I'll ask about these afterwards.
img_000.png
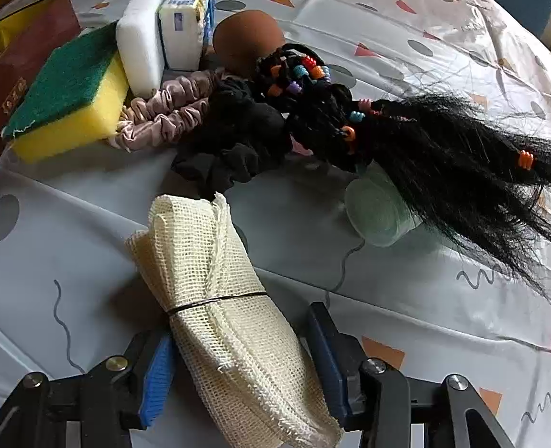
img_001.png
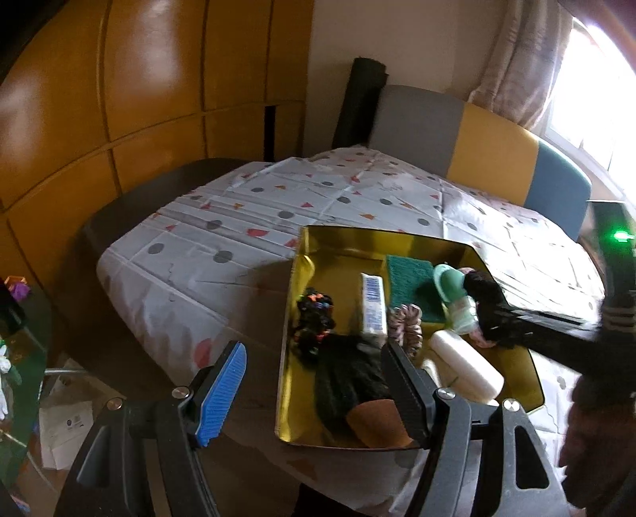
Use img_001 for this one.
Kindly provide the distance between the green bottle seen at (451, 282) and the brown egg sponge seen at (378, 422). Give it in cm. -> 18.3
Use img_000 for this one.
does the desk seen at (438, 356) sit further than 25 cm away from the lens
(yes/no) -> no
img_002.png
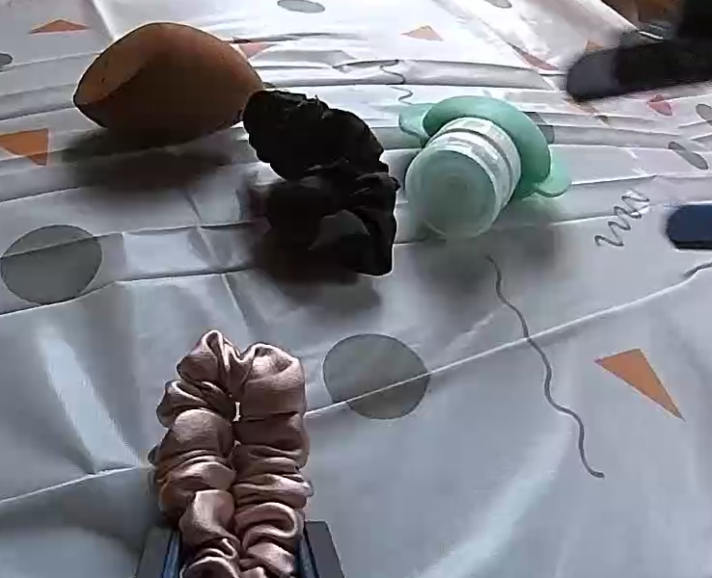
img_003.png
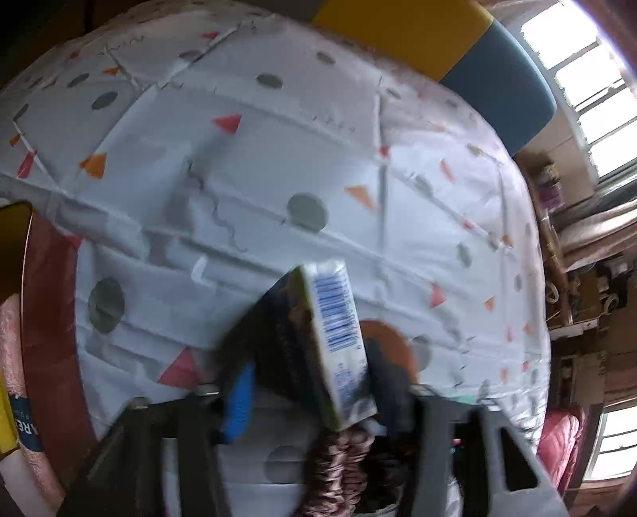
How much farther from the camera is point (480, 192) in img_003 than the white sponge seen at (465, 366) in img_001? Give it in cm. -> 10.7
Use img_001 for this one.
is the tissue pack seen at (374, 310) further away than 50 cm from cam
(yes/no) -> no
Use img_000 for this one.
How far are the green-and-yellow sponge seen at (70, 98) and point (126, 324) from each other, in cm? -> 11.4
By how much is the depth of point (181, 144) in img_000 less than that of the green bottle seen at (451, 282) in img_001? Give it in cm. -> 10.5
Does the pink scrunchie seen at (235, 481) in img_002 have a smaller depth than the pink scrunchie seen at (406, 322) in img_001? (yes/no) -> yes
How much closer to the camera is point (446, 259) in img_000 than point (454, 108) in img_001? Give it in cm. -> 56.6
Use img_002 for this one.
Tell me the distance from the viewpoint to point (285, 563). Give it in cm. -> 10.0
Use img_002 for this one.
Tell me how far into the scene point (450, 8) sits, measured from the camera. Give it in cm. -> 40.5
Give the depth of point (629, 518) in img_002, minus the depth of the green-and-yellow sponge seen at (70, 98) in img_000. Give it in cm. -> 3.5
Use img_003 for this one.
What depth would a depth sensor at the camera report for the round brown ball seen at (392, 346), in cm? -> 13.0
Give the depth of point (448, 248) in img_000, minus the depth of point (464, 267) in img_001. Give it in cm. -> -19.3
